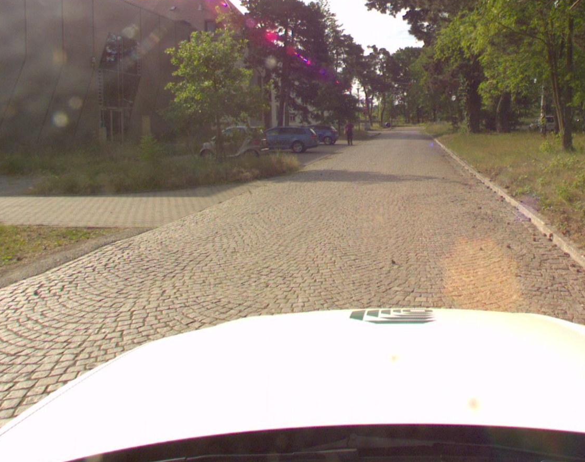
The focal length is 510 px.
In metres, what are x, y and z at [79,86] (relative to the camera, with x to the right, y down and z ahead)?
(-11.98, -8.35, 30.85)

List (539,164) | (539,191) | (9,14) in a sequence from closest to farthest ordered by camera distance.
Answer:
1. (539,191)
2. (539,164)
3. (9,14)

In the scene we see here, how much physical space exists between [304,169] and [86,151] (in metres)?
10.1

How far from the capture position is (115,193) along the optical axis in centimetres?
1315

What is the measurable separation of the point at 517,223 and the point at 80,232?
21.7 ft

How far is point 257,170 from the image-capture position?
51.4 ft

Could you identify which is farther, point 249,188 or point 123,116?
point 123,116

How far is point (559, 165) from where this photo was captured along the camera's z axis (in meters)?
11.1

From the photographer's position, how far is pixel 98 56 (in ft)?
106

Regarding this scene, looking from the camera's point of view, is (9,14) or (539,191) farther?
(9,14)

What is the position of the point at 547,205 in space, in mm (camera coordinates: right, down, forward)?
(4069, -334, 7638)

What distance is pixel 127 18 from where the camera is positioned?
115 feet

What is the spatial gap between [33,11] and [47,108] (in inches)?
195

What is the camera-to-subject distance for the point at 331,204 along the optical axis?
9.58m

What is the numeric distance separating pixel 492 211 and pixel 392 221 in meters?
1.81

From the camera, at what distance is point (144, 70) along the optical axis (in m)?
37.6

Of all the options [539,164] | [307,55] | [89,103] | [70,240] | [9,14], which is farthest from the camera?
[307,55]

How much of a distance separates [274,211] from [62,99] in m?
24.8

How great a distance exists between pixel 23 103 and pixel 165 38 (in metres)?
15.7

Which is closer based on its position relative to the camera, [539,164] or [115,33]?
[539,164]

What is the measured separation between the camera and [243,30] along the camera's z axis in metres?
55.5

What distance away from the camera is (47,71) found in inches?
1126

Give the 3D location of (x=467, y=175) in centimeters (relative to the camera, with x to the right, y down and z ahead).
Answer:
(498, -147, 1384)
